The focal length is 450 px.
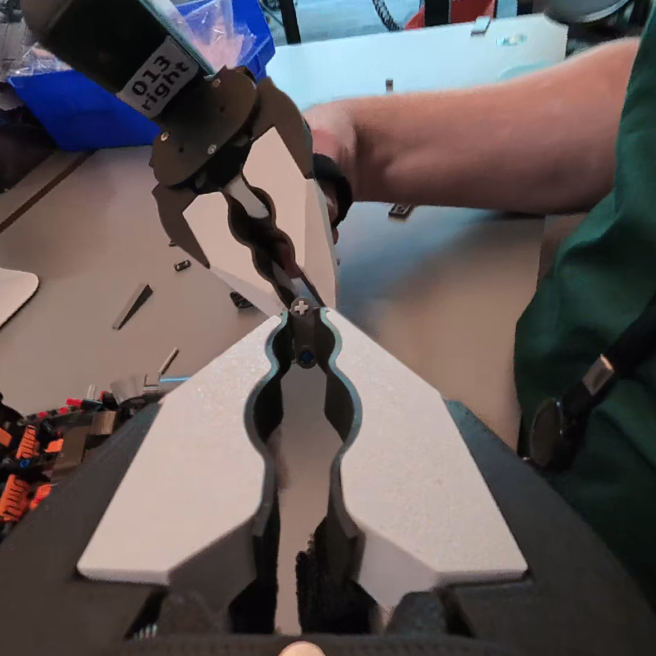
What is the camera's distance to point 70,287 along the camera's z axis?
0.424 meters

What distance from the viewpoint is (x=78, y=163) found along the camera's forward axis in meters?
0.622

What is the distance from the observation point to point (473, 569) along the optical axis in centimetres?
6.2

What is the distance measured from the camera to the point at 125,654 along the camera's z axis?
0.047 meters

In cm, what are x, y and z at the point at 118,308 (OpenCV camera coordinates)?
(-18.7, -1.5, 38.8)

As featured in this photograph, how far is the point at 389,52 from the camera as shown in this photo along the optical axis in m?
0.673

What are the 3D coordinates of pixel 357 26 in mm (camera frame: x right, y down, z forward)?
(171, -1997, 3207)

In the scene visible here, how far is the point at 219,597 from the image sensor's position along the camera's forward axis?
6.7 centimetres

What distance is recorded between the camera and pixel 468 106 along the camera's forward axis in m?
0.323

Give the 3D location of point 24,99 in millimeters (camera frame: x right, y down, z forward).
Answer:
(-408, -298, 601)

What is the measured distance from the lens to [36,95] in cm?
59.1

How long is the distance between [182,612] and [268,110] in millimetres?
229

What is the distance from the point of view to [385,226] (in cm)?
39.9
